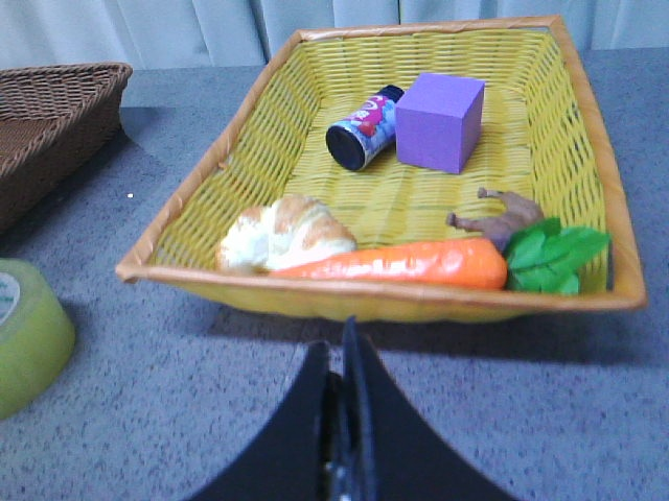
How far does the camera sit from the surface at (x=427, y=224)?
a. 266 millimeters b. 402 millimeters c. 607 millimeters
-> b. 402 millimeters
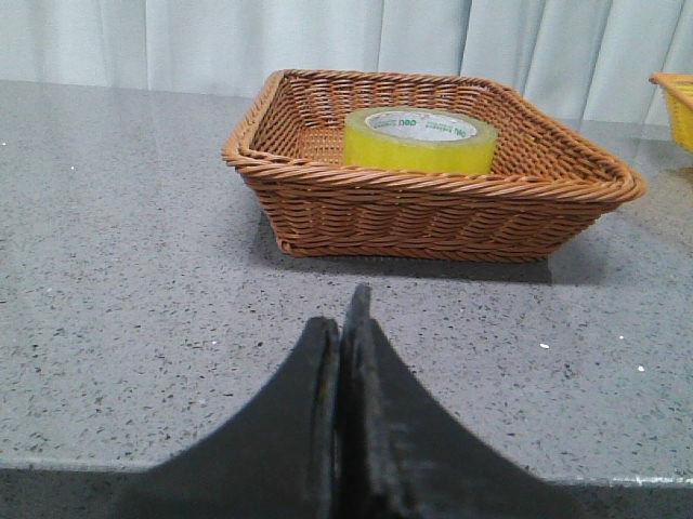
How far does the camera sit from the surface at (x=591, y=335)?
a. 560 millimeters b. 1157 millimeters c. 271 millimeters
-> c. 271 millimeters
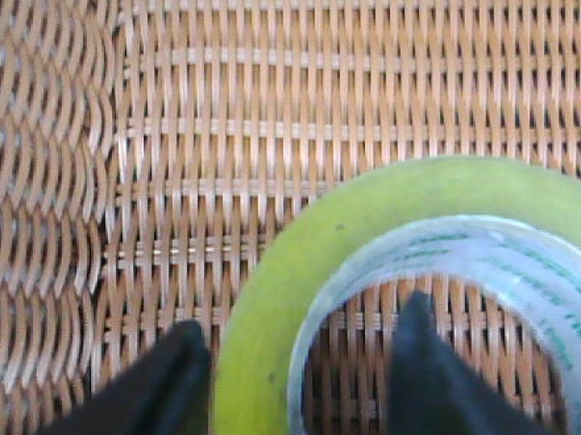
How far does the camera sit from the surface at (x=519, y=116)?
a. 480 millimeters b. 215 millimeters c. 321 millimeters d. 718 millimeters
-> b. 215 millimeters
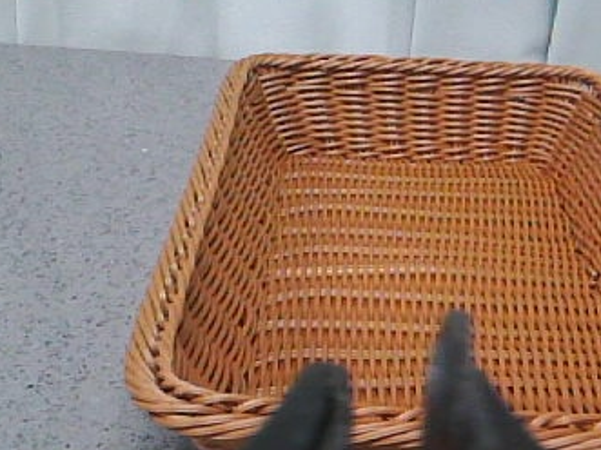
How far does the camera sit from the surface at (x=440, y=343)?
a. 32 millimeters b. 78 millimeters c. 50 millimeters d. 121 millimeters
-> d. 121 millimeters
